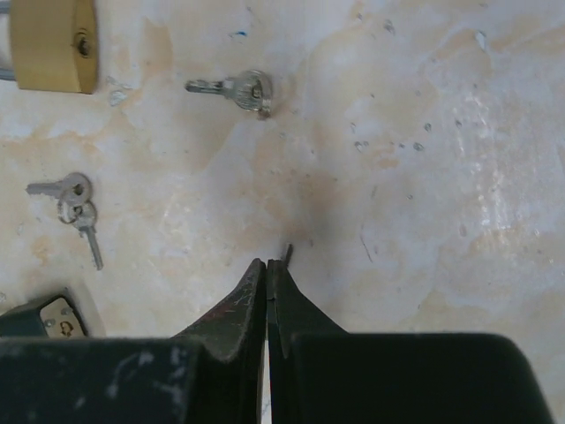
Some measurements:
<question>Give me the side offset to the padlock at (51,24), measured from the fingertips.</question>
<answer>8.3 centimeters left.</answer>
<question>Give me the side offset to the silver key at (246,88), measured from the fingertips.</question>
<answer>0.8 centimeters left.</answer>
<question>From where this photo was taken, how far away is the silver key at (246,88)?</question>
<answer>14.5 centimeters.</answer>
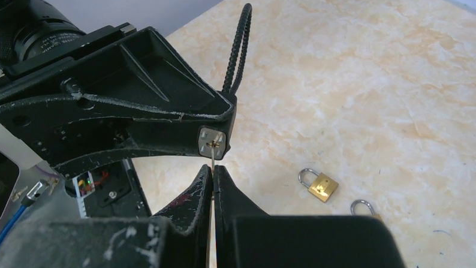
<question>Give me the side offset to the brass padlock at (323,187), measured from the fingertips.</question>
<answer>16.1 centimeters right.</answer>
<question>From where this photo was taken, how far away is the brass padlock at (323,187)?</question>
<answer>39.9 centimeters.</answer>
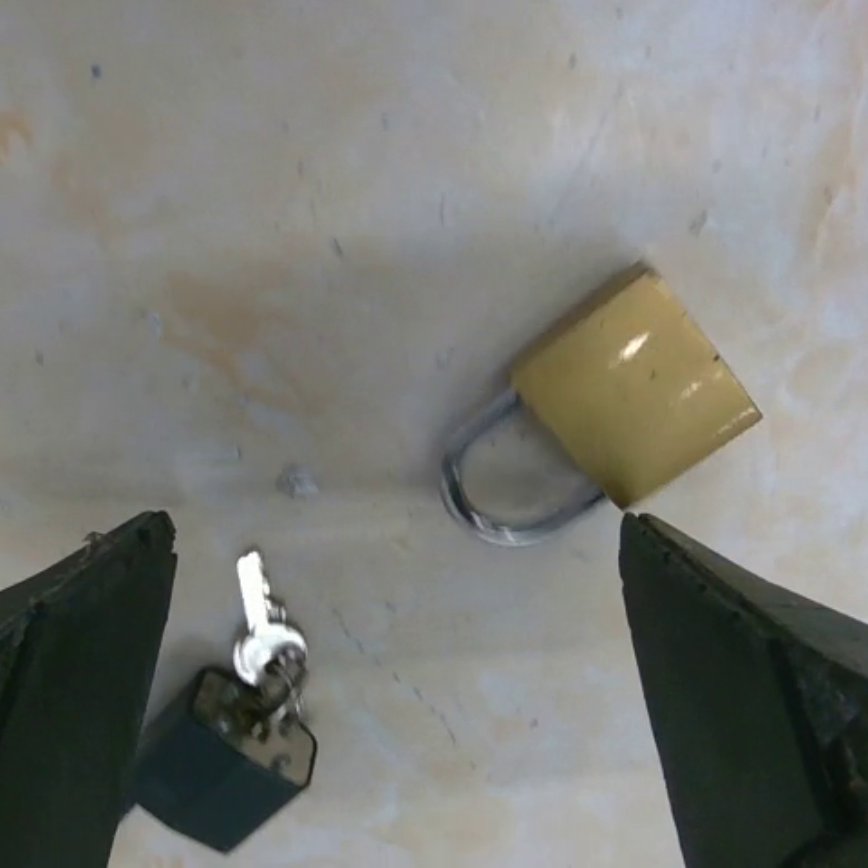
<question>Give me the side offset to the silver key at (268,641), measured from the fingertips.</question>
<answer>2.8 centimeters left.</answer>
<question>From where this photo was taken, how far away is the silver key at (268,641)?</question>
<answer>17.3 centimeters.</answer>
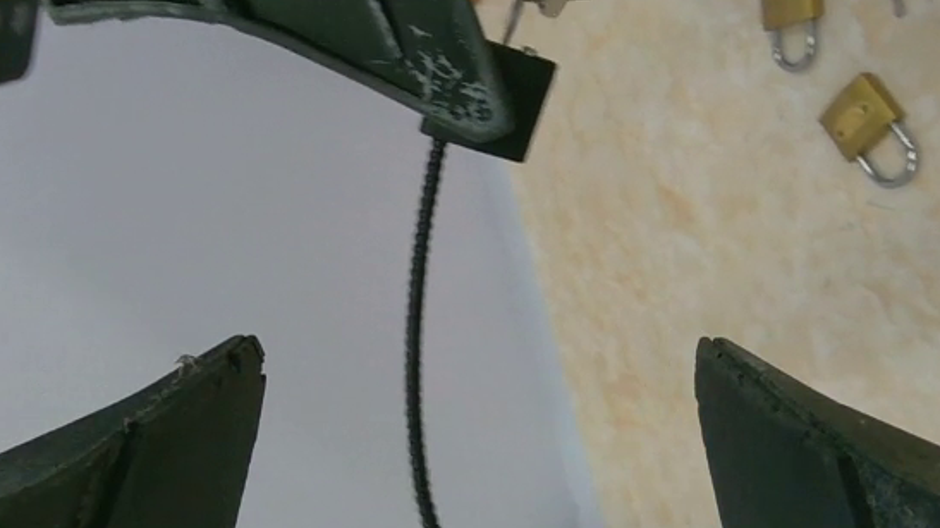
<question>Give me the side offset to the brass padlock at (863,116), measured from the fingertips.</question>
<answer>19.9 centimeters right.</answer>
<question>From where this photo was taken, how far away is the brass padlock at (863,116)?</question>
<answer>38.2 centimeters.</answer>
